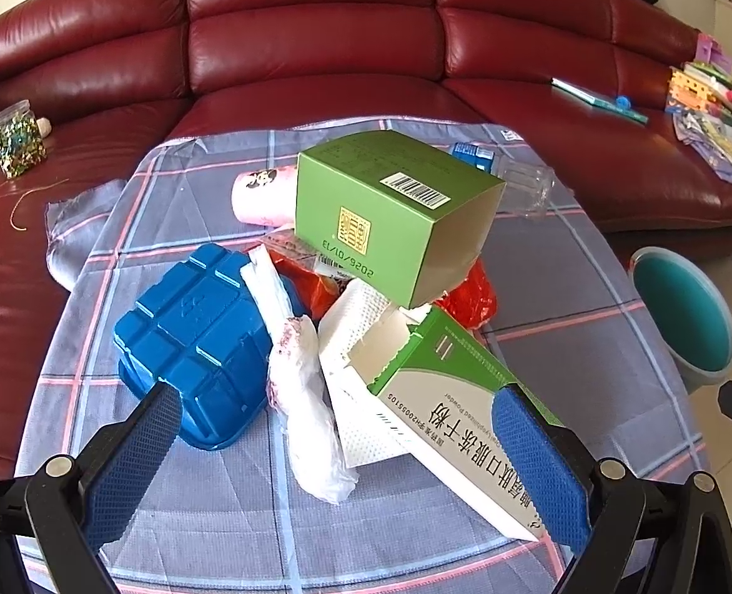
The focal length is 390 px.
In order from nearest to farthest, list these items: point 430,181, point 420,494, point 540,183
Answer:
point 430,181, point 420,494, point 540,183

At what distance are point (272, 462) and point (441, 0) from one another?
1212 mm

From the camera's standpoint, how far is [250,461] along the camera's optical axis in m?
0.229

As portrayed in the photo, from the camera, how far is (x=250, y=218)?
354mm

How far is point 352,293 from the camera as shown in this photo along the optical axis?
25.7 cm

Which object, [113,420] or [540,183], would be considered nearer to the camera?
[113,420]

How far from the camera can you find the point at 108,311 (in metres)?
0.299

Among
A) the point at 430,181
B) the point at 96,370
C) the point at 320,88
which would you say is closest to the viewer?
the point at 430,181

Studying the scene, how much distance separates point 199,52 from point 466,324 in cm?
100.1

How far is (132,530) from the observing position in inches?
7.25

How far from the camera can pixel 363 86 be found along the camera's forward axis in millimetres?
830

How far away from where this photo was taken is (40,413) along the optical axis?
221mm

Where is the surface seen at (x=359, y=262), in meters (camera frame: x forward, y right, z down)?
(0.218, -0.004, -0.020)

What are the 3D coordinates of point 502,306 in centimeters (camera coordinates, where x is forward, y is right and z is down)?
(32.5, 12.1, 0.9)

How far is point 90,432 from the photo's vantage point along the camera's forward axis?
0.223 metres

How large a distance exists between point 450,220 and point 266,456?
0.185 m

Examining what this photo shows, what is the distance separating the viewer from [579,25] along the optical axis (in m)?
0.921

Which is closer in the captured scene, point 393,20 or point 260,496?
point 260,496

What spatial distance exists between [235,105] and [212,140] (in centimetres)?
30.5

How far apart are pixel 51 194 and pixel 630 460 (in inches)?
32.15

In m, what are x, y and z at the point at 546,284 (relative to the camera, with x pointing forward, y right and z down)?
(0.343, 0.175, -0.010)

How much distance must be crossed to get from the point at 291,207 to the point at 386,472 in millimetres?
235
